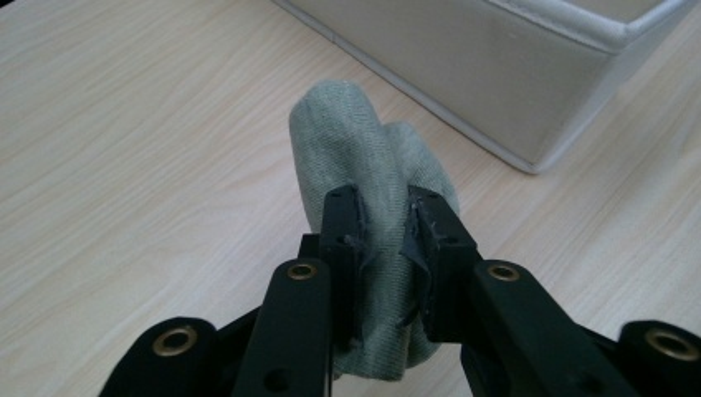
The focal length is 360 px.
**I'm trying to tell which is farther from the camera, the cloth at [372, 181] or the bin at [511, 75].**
The bin, I'd say.

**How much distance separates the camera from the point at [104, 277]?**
Depth: 223 millimetres.

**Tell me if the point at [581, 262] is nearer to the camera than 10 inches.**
yep

